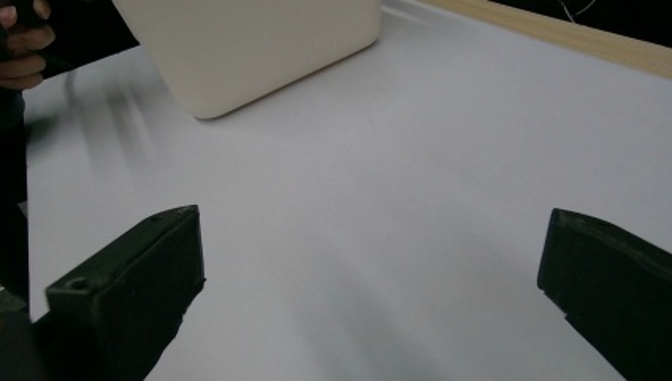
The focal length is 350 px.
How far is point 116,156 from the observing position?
1.106 ft

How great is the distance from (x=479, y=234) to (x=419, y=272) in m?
0.047

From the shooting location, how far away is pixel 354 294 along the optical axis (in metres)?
0.203

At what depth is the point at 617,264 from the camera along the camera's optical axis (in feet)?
0.211

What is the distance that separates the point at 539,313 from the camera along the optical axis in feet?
0.588

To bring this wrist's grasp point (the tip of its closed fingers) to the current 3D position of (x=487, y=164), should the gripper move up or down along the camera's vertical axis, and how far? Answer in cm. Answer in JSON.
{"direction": "up", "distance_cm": 2.6}

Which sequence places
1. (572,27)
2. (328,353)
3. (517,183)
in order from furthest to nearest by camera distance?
(572,27), (517,183), (328,353)

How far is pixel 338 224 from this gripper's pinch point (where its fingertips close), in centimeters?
12.8

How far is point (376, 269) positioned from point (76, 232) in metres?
0.243

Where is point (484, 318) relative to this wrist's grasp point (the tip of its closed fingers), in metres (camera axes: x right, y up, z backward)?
(0.070, -0.061, -0.070)

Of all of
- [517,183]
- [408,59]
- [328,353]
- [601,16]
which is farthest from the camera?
[601,16]

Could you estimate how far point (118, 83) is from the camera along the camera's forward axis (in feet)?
1.455

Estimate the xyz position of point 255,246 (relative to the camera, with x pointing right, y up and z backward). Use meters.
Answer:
(-0.055, -0.039, -0.239)

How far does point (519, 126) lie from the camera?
0.278 m

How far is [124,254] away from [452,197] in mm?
215

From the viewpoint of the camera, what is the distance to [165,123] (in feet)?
1.189

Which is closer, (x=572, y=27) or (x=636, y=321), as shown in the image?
(x=636, y=321)

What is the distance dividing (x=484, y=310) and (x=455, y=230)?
0.053 m

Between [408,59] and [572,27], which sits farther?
[572,27]

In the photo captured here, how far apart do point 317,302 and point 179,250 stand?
146mm

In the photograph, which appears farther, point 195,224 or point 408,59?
point 408,59

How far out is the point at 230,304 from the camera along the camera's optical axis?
0.212m

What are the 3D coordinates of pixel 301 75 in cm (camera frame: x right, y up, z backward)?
(-3.6, 12.2, -36.5)

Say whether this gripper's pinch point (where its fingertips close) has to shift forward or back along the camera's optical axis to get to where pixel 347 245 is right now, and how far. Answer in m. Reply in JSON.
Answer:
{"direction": "forward", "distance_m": 0.115}

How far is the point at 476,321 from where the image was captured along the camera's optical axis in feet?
0.596

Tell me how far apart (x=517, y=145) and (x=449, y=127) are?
5.4 cm

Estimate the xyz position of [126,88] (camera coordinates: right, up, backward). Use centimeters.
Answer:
(-26.4, 12.9, -43.1)
